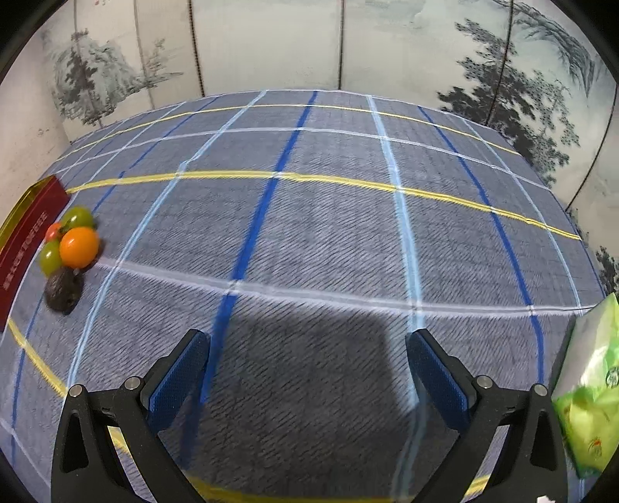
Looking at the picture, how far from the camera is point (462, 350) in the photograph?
10.4 centimetres

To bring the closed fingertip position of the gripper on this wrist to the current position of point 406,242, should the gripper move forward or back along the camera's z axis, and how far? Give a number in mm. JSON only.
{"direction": "forward", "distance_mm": 19}

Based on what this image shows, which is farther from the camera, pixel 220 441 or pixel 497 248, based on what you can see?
pixel 497 248

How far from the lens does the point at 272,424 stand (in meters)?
0.087

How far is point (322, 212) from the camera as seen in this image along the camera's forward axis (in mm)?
164

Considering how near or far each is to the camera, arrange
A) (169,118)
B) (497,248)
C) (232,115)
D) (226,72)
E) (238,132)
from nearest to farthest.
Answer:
1. (497,248)
2. (238,132)
3. (232,115)
4. (169,118)
5. (226,72)

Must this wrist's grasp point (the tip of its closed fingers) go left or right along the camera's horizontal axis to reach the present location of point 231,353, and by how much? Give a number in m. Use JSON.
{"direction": "left", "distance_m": 0.038}

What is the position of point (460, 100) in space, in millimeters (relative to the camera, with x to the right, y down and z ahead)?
(464, -490, 478)

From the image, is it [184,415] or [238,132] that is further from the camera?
[238,132]

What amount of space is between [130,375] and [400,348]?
0.488 ft

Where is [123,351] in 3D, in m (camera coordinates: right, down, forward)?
(-0.109, 0.052, 0.102)

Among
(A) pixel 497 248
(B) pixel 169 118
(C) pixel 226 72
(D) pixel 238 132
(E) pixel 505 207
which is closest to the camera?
(A) pixel 497 248

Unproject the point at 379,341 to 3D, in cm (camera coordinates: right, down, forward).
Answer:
(3.6, 4.0, 11.1)

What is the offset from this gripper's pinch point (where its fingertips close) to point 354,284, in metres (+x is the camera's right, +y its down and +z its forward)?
(0.025, -0.024, 0.001)

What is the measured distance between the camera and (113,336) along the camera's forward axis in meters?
0.107

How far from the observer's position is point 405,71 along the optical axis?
49.2 cm

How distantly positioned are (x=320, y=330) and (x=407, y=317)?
0.047 meters

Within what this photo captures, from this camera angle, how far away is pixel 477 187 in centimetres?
19.6

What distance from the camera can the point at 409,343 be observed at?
0.338 ft

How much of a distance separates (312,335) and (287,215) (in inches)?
3.39

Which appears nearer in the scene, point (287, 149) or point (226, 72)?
point (287, 149)

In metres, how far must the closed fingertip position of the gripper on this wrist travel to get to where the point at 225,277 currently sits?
0.056

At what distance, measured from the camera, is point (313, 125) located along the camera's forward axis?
262 mm

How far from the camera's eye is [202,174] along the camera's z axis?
20.0 centimetres

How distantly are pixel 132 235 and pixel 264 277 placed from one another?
0.125 meters

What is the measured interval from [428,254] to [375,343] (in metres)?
0.073

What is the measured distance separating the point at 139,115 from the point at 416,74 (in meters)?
0.787
